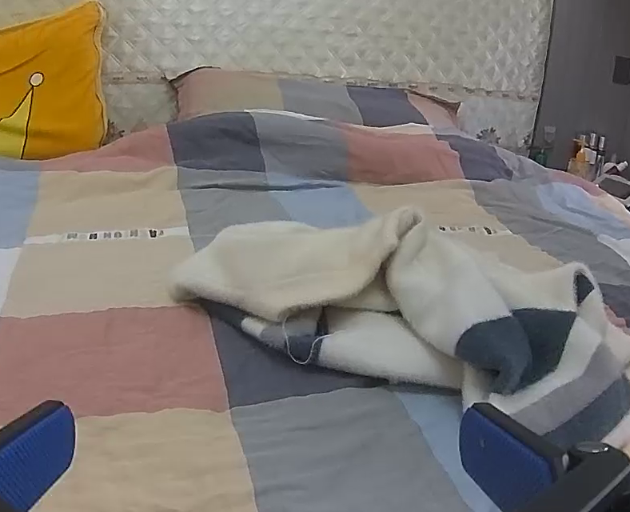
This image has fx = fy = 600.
[request] Which object has the greater depth, the spot at 607,186 or the checked bedspread near 78,343?
[reply] The spot at 607,186
[request] Can you tell how far the cream sweater near 398,303 is from the camera?
[reply] About 610 millimetres
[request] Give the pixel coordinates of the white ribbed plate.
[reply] No white ribbed plate visible
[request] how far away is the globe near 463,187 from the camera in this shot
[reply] Not visible
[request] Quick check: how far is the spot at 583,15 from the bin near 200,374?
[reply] Bin not visible
